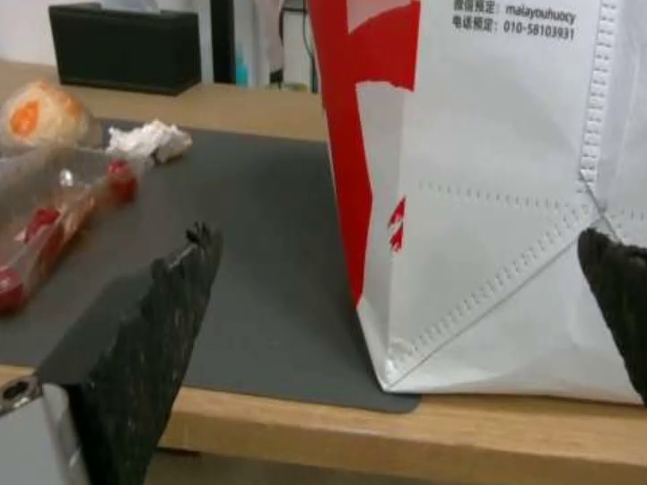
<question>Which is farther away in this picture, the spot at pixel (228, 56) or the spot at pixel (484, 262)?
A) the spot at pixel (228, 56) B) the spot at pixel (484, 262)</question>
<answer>A</answer>
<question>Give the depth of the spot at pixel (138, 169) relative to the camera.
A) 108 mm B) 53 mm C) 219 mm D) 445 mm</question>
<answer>D</answer>
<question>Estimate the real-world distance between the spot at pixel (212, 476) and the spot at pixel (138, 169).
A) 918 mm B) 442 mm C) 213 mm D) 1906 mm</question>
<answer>A</answer>
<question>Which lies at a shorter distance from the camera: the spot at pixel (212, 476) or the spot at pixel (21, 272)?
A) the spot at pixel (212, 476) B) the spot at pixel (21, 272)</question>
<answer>B</answer>
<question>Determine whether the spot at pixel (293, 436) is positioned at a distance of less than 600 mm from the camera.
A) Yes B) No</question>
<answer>A</answer>
